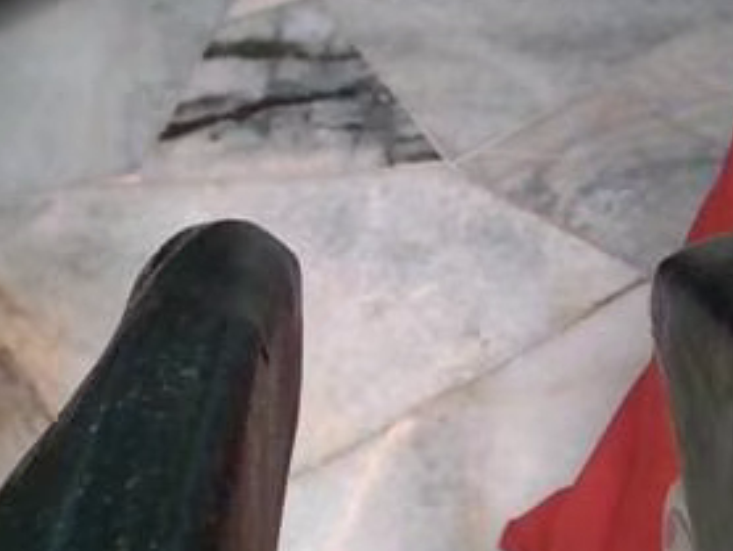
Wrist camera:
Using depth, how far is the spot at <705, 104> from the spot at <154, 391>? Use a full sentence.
As the crow flies, the spot at <705, 104> to the spot at <154, 391> is 683 mm.
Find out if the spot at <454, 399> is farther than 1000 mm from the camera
nope
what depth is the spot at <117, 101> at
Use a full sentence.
The depth at the spot at <117, 101> is 791 mm.
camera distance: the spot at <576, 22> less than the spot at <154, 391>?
nope
